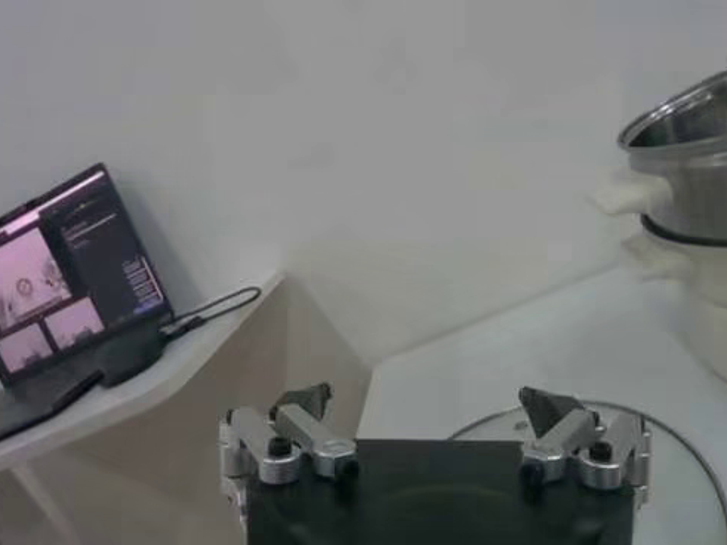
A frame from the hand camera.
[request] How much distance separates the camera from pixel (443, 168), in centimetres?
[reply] 69.0 cm
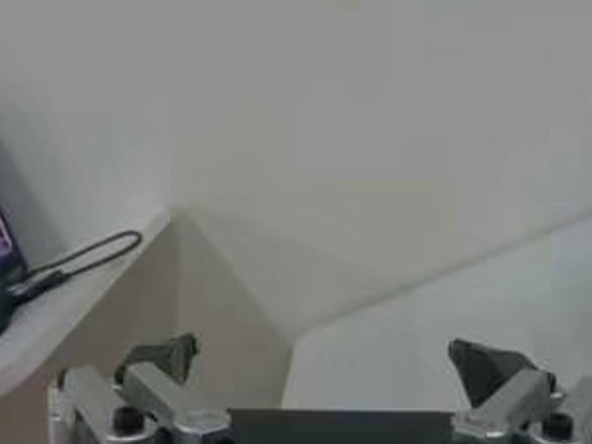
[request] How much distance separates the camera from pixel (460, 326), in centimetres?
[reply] 61.8 cm
